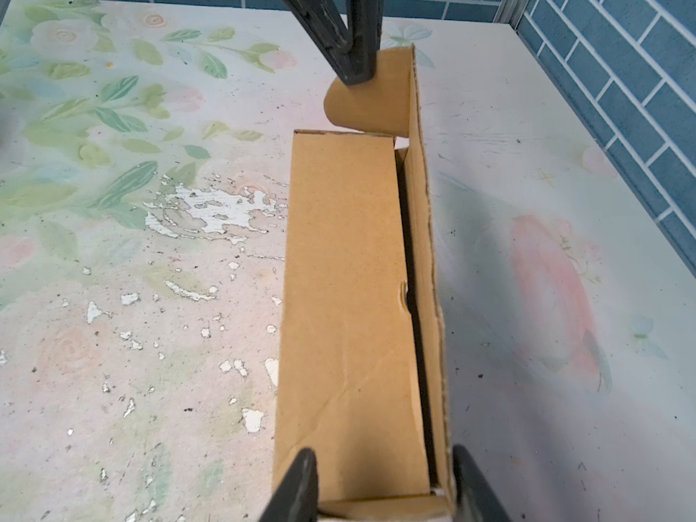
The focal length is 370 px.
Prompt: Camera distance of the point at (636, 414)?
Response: 11.8 inches

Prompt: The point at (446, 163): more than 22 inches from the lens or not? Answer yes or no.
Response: no

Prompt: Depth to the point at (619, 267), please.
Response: 14.9 inches

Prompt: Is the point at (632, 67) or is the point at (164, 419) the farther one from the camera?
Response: the point at (632, 67)

